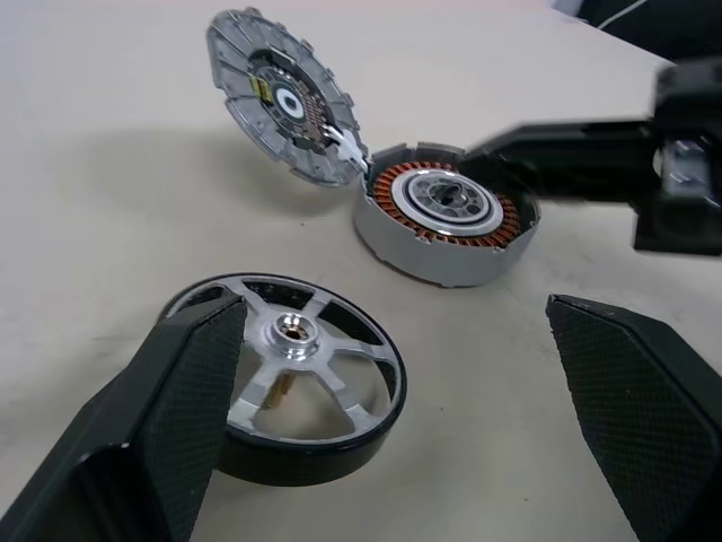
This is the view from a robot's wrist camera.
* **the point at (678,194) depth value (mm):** 153
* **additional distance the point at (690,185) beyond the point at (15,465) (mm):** 29
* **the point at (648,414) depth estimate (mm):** 69
